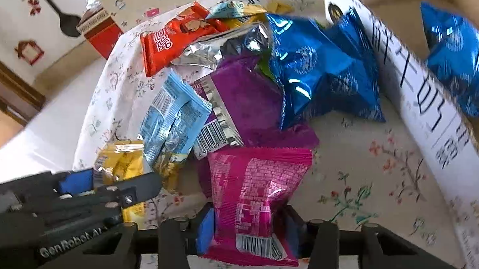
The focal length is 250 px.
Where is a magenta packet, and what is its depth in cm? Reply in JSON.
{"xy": [253, 180], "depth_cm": 12.9}
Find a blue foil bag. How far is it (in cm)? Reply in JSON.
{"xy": [323, 72], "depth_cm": 14.0}
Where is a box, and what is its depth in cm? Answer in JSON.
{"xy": [97, 25], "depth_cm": 49.6}
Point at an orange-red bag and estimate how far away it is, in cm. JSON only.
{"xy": [163, 45], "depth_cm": 25.1}
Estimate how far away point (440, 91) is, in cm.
10.1
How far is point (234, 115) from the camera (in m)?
0.178
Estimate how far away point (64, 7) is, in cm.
64.5
